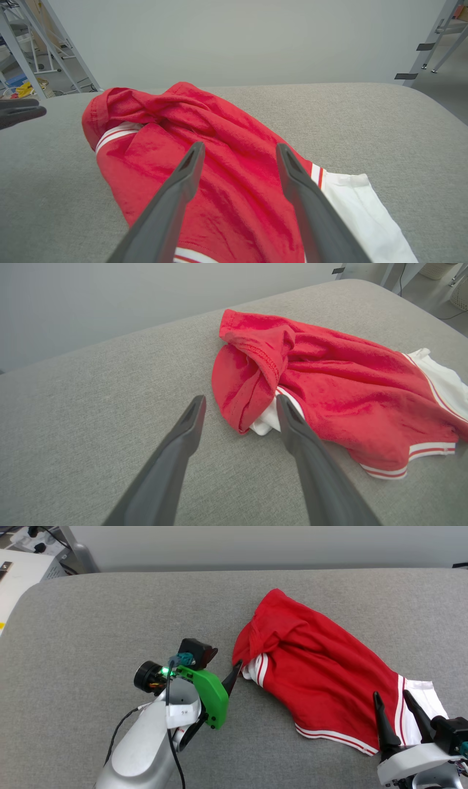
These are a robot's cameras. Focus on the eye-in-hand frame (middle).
[request] What's the distance to the tucked white sleeve near (x=265, y=424) from the camera position? (in mm) No need to be exact.
[reply] 175
[request] I need to know if the garment near (x=329, y=383) is closer than 400 mm to the camera. True or false?
[reply] True
[request] Which has the larger depth value, the spot at pixel (x=337, y=477) or the spot at pixel (x=107, y=357)?
[reply] spot at pixel (x=107, y=357)
[request] what depth is the spot at pixel (x=53, y=411) at
(in mm) No need to be exact.
[reply] 208
[request] Is the spot at pixel (x=109, y=477) more in the foreground than the spot at pixel (x=294, y=311)? True or false?
[reply] True
